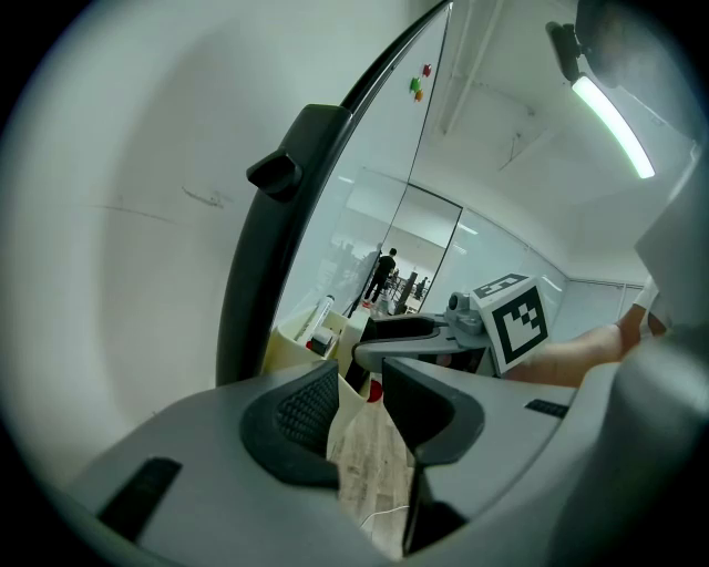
**Answer this for the image: the point at x=203, y=267 closer to the camera than the point at x=307, y=148?**
no

**Give me the range from the camera to the point at x=452, y=375. I need it in centimetres.**
6.4

**Where along the depth axis is the point at x=483, y=276, counting from the camera, in centimetres?**
208.9

